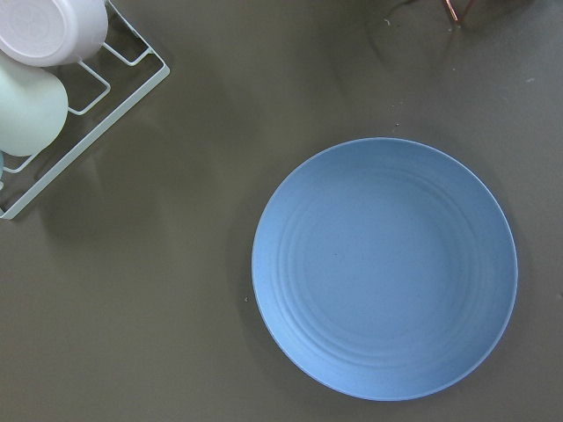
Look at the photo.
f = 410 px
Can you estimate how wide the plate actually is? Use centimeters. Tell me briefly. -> Around 22.8 centimetres, I'd say.
